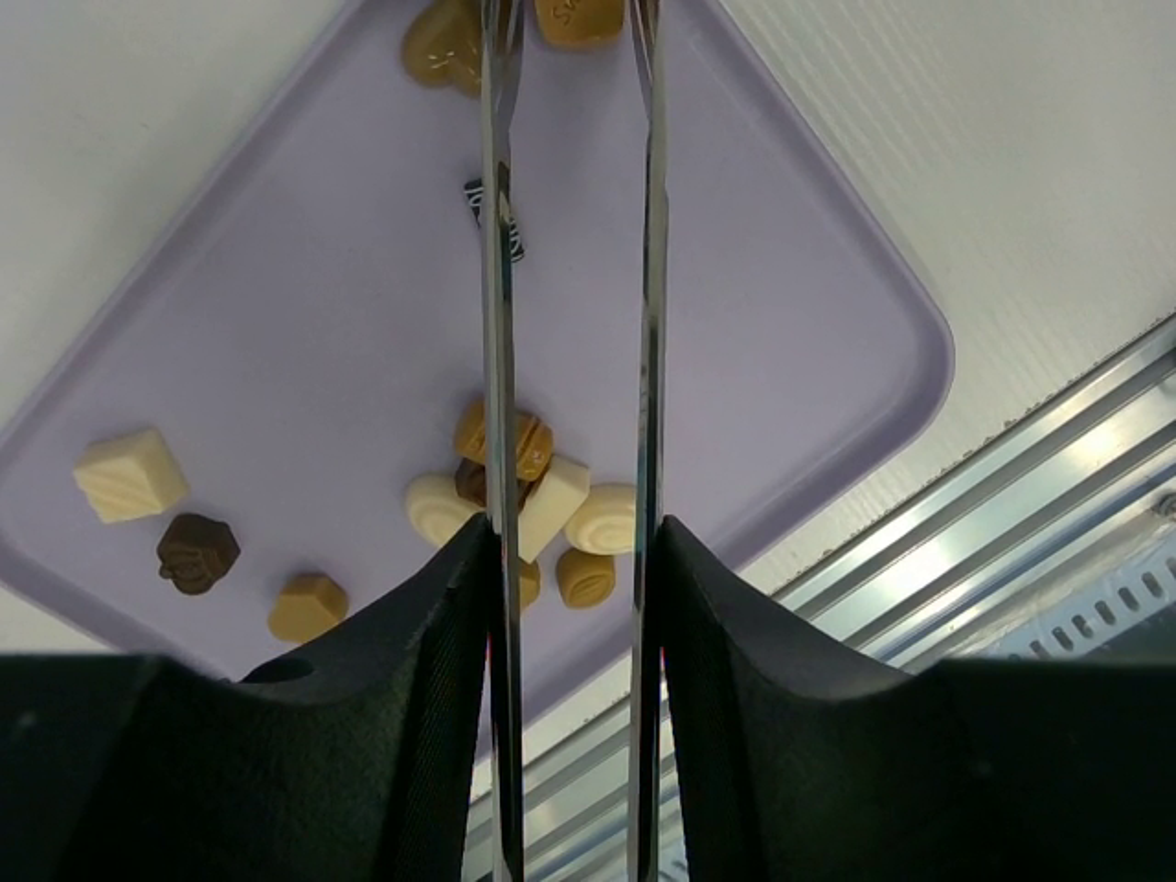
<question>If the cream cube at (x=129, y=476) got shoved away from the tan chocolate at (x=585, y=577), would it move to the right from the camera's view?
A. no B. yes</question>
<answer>A</answer>
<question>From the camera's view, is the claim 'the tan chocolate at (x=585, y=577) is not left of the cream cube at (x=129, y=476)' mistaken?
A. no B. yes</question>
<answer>A</answer>
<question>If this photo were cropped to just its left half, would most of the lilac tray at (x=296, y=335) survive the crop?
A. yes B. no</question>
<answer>A</answer>
